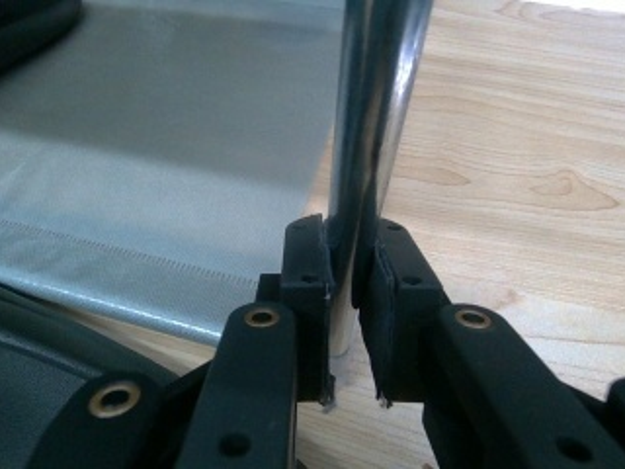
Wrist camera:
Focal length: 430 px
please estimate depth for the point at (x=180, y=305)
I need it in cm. 16.1
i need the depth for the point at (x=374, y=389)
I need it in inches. 5.8
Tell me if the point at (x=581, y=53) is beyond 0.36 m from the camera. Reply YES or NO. NO.
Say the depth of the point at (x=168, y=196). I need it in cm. 19.6
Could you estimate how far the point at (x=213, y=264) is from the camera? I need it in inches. 6.9
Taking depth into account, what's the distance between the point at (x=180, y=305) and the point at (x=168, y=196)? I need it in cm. 5.9
